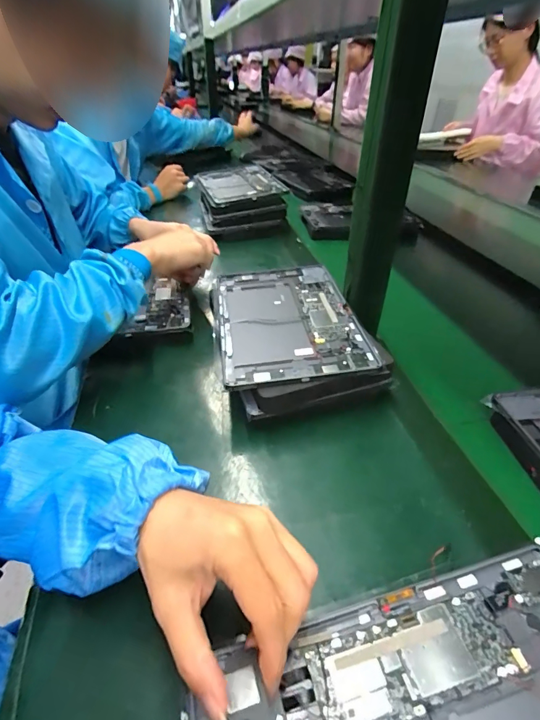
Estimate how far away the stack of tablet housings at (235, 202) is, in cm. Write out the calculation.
Opposite edges: (199, 192), (288, 192)
Actual size ~ 21.2 cm
Apparent size = 288 - 199 = 89 px
Focal length ~ 380 px
Depth = focal length * actual size / apparent size = 380 * 21.2 / 89 = 90.5 cm
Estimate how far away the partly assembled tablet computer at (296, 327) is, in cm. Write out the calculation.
Opposite edges: (222, 378), (381, 356)
Actual size ~ 20.5 cm
Apparent size = sqrt((381 - 222)**2 + (378 - 356)**2) = 161 px
Depth = focal length * actual size / apparent size = 380 * 20.5 / 161 = 48.4 cm
